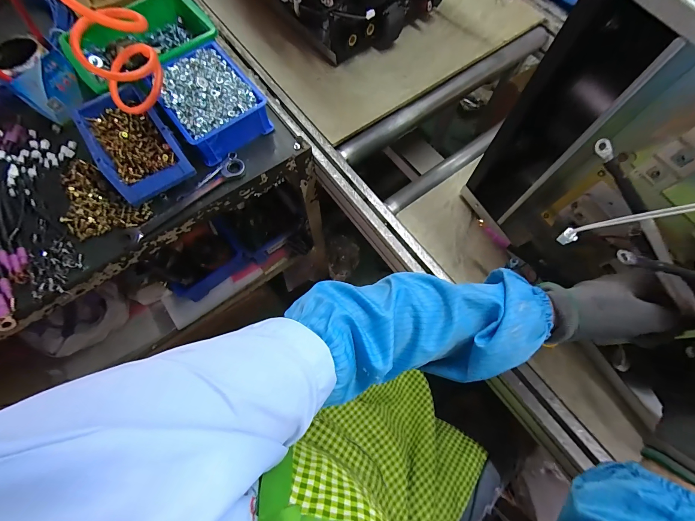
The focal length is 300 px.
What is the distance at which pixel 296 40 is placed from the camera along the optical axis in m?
0.661

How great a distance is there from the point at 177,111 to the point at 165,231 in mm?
199

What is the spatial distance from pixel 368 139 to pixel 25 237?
59.5 cm

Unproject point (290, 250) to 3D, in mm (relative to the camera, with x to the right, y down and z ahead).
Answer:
(-172, -29, 907)

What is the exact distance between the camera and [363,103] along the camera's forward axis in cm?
60.2

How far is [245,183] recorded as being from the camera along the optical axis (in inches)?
20.29

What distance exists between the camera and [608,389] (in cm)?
40.5

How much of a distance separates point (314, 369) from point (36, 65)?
0.663 meters

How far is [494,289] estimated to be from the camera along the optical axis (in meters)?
0.292

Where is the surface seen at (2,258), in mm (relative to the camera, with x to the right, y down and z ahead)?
(-528, -4, 458)

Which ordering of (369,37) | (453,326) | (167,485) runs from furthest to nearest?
(369,37)
(453,326)
(167,485)

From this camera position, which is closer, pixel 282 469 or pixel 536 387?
pixel 282 469

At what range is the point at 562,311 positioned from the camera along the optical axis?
0.937 feet

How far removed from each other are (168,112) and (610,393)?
78.2 centimetres

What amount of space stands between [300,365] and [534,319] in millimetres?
212

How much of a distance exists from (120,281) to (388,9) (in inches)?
35.59

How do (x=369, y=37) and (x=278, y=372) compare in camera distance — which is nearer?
(x=278, y=372)

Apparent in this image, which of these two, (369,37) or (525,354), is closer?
(525,354)

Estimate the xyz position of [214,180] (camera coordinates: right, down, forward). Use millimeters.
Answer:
(-230, -139, 519)

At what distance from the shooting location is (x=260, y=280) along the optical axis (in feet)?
2.953

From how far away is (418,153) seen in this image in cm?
82.0

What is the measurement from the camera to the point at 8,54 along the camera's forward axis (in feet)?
1.556

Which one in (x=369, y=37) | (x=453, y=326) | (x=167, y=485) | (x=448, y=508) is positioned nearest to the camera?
(x=167, y=485)
